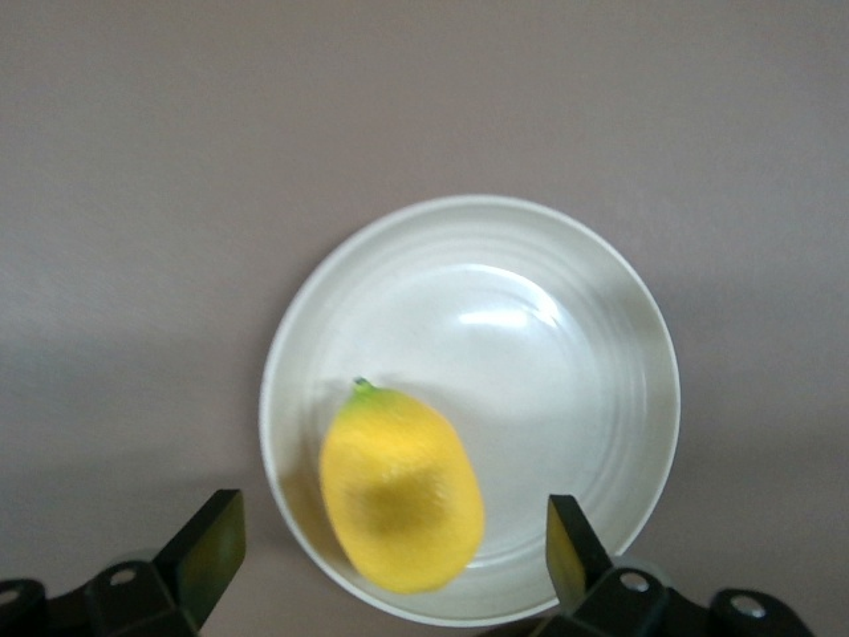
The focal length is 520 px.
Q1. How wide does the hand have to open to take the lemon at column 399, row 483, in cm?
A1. 6.0

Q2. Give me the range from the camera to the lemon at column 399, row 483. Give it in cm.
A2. 19.7

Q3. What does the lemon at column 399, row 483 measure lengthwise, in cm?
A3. 8.8

